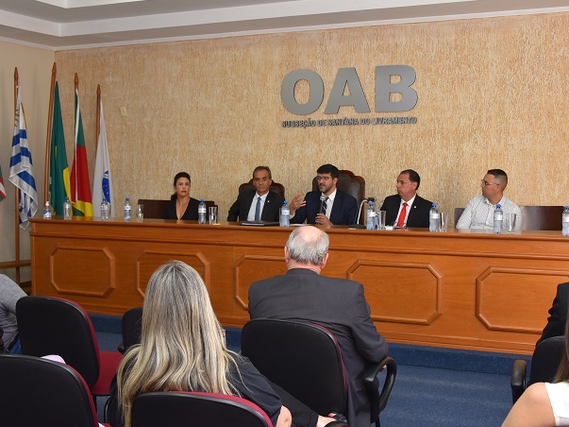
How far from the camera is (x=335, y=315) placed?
2714mm

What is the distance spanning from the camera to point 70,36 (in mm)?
7995

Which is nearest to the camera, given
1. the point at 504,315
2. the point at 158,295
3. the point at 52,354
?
the point at 158,295

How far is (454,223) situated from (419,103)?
132 cm

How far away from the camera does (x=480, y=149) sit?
6.68 meters

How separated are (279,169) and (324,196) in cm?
130

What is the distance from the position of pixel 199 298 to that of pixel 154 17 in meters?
6.39

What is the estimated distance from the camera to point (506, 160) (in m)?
6.58

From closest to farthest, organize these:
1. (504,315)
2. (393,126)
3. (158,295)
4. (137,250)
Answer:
(158,295) → (504,315) → (137,250) → (393,126)

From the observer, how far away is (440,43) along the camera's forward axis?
6.77 metres

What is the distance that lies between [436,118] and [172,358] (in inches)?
219

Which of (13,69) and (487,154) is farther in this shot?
(13,69)

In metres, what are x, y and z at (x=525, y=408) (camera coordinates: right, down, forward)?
(0.55, 0.45, 1.49)

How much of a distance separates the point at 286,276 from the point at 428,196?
4.41 meters

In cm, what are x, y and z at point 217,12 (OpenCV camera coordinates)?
(-73, -219, 721)

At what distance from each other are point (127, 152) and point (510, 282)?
5463 millimetres

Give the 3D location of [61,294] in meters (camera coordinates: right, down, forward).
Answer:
(-2.10, 0.76, 6.27)

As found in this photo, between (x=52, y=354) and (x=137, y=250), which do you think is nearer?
(x=52, y=354)

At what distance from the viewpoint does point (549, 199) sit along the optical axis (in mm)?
6436

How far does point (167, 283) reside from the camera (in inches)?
71.4

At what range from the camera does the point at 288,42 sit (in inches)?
294

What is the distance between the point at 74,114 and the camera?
28.5 feet
